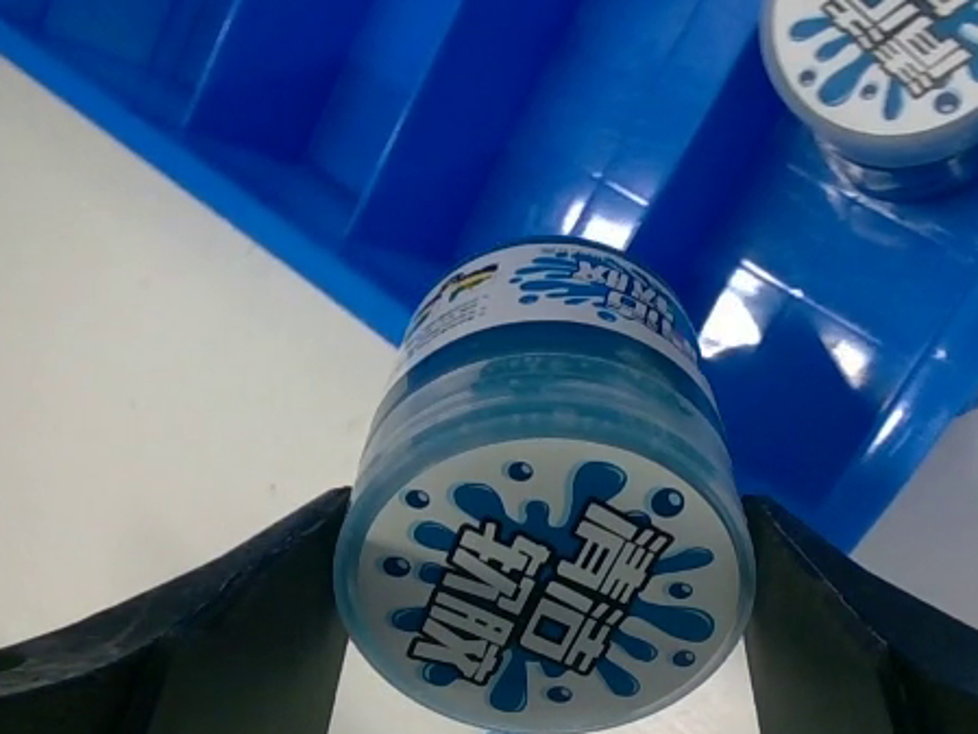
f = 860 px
Work out how far the tray at (292, 16) is from the camera's viewpoint. In centimeters, please.
Answer:
30.0
Relative to the gripper, how far over to the left or right is the tray at (292, 16), in centimeters? Count right as positive.
Answer:
-9.8
